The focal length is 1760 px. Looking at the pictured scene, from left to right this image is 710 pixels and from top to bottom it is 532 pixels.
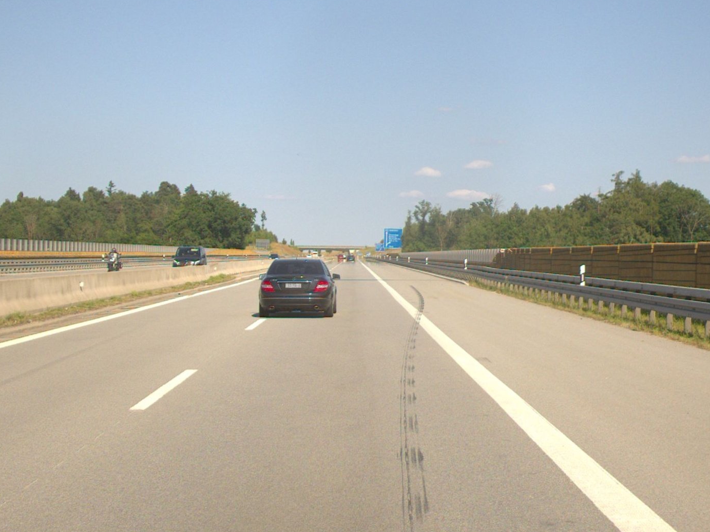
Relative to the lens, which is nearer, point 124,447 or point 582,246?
point 124,447

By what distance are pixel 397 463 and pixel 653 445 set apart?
243 cm

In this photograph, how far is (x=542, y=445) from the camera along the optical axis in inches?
552

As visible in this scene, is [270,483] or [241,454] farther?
[241,454]

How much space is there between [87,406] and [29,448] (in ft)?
11.7

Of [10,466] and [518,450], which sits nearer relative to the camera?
[10,466]

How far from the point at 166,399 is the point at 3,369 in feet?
16.8

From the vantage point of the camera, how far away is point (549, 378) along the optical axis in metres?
21.4

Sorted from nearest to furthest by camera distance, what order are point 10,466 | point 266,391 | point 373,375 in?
point 10,466
point 266,391
point 373,375

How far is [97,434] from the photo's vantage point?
47.7 ft

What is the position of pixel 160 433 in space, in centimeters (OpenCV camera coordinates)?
(-163, 140, 1479)

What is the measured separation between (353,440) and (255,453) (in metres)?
1.19

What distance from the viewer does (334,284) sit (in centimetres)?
3930

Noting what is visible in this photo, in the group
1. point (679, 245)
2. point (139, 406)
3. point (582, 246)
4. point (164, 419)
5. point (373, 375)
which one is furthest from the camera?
point (582, 246)

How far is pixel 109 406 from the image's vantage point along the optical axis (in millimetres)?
17335

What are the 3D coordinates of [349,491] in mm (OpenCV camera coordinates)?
(-35, 1439, 11264)

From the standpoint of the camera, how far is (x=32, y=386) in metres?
19.7

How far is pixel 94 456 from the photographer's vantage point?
42.8 feet

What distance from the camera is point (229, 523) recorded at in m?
9.93

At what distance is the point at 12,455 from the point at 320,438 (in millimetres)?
2591

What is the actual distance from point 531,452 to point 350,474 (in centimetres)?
201

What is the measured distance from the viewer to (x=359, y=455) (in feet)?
43.6

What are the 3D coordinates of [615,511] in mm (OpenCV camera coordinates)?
(1548, 1451, 10417)
